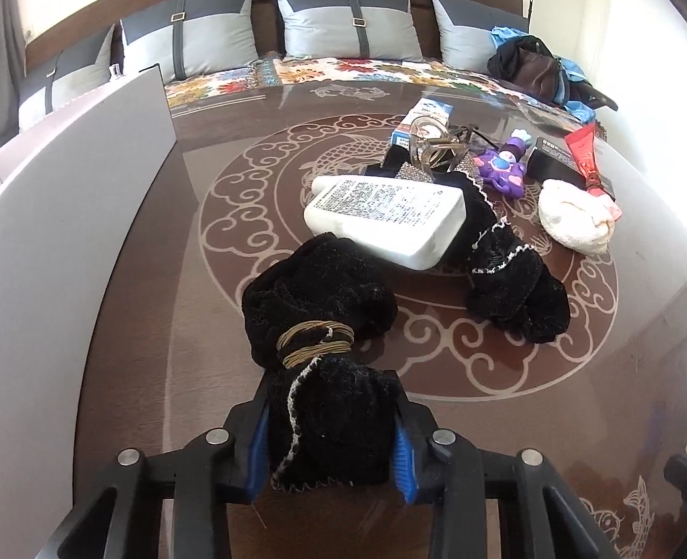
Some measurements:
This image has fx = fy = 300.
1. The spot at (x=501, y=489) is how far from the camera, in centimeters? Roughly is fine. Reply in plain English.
From the lens, the spot at (x=501, y=489) is about 6 centimeters away.
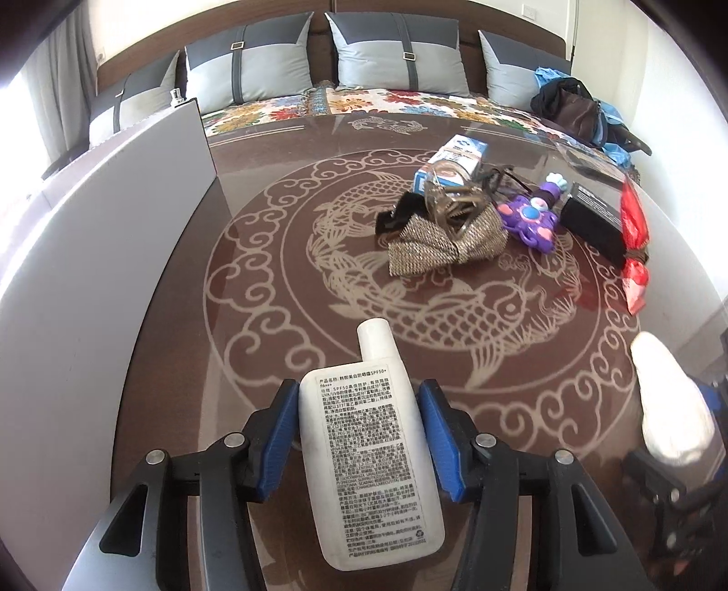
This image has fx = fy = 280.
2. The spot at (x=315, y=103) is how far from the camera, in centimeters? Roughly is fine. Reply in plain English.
From the lens, the spot at (x=315, y=103) is about 68 centimeters away.
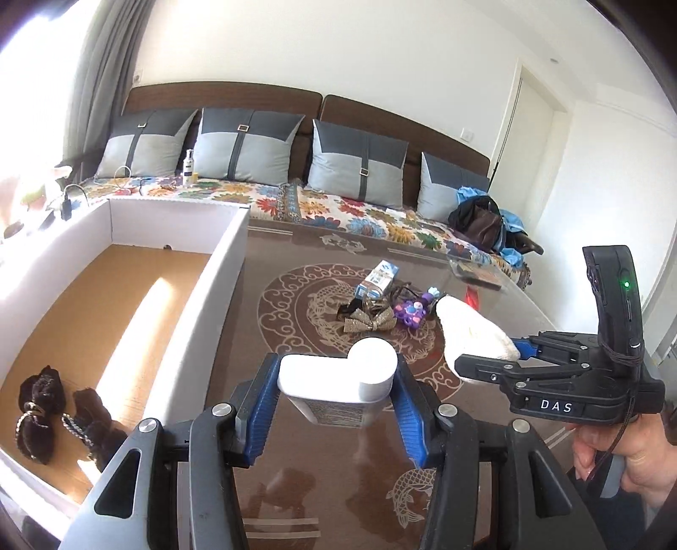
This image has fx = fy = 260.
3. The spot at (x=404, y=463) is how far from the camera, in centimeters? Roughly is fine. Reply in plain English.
From the lens, the spot at (x=404, y=463) is about 22 centimeters away.
